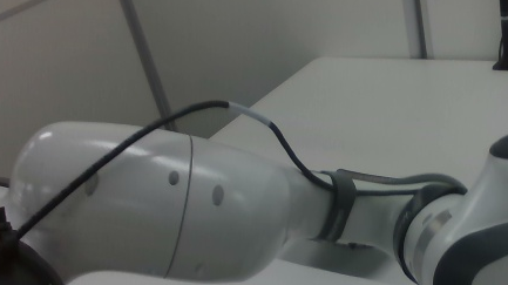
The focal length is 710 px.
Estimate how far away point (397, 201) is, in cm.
67.7
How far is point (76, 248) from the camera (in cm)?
48.1
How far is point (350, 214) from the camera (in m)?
0.659
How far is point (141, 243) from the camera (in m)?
0.487
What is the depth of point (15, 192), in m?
0.481
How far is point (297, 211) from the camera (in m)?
0.609
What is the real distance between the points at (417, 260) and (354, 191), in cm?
8.9
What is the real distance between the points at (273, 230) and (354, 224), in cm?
15.1
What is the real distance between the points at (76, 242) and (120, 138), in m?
0.076
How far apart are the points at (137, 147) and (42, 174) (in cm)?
6.3
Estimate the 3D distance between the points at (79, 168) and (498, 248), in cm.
32.1
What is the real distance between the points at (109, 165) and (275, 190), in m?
0.117
